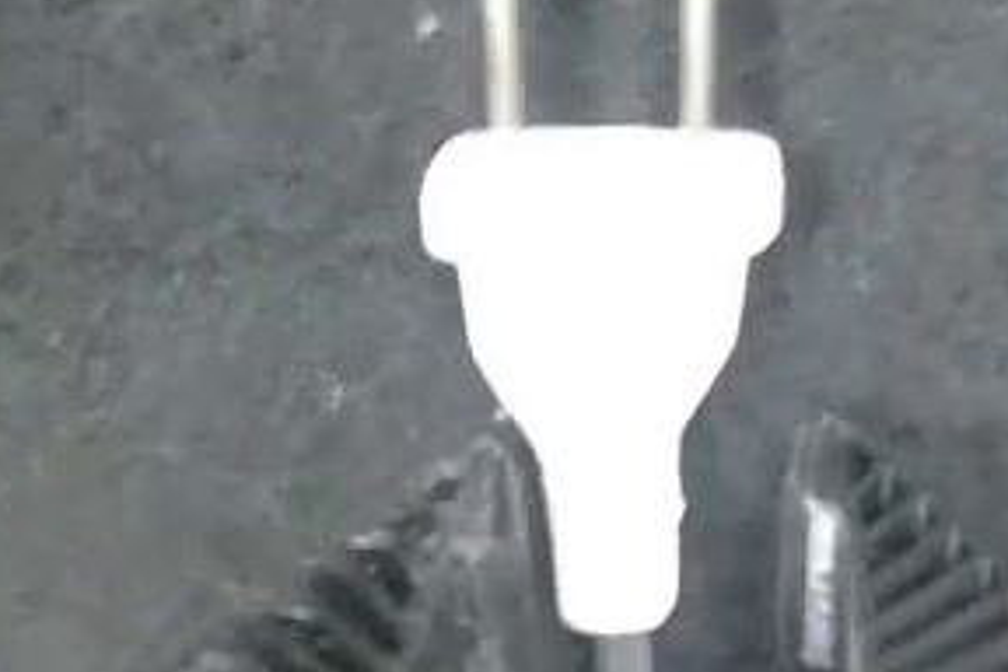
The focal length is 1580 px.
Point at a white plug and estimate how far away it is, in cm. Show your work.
Position in the image: (600, 246)
Opposite edges: (424, 233), (738, 320)
Apparent size = sqrt((738 - 424)^2 + (320 - 233)^2) = 326 px
Real size: about 2.4 cm
Depth = focal length * real size / apparent size = 1580 * 2.4 / 326 = 11.6 cm
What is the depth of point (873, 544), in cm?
11.2
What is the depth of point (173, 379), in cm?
12.1
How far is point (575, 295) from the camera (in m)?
0.109
